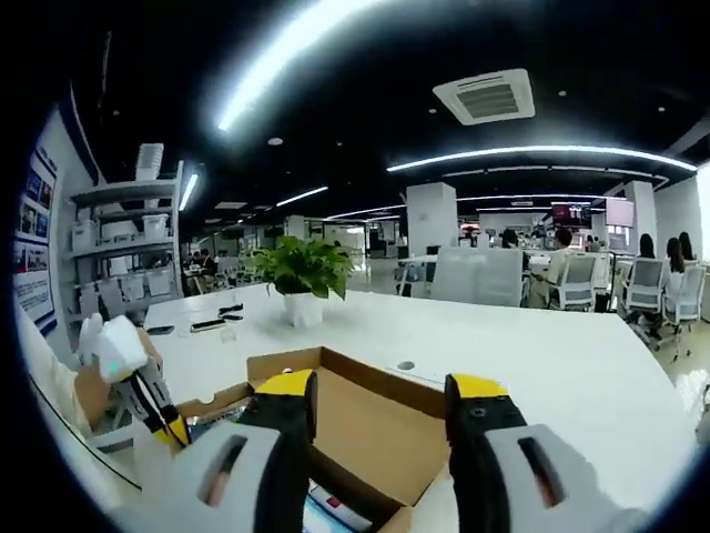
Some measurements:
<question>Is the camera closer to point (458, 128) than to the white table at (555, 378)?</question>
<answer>No.</answer>
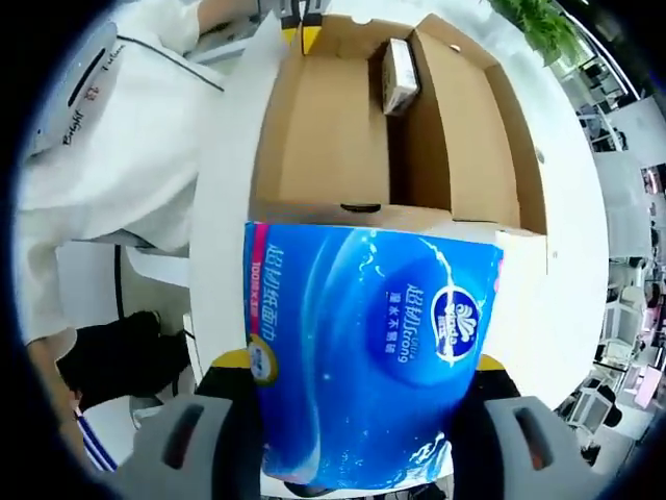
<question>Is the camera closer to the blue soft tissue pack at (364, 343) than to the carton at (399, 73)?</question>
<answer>Yes.</answer>
